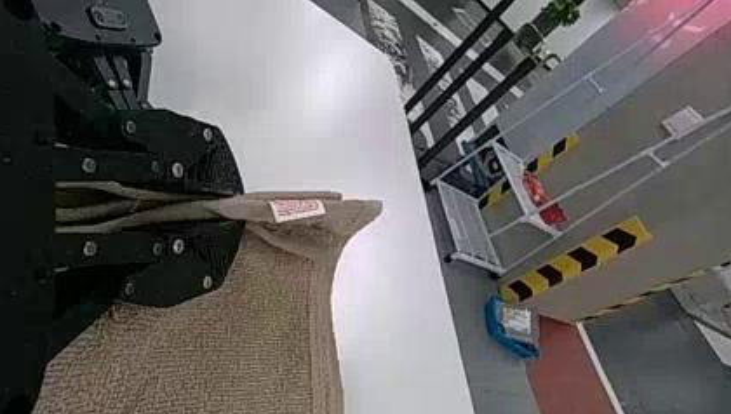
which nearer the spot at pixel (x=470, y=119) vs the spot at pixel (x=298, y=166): The spot at pixel (x=298, y=166)
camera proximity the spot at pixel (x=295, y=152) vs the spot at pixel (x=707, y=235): The spot at pixel (x=295, y=152)
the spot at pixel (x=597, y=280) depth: 2.0m
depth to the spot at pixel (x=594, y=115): 2.1m
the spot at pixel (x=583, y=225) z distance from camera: 1.9m
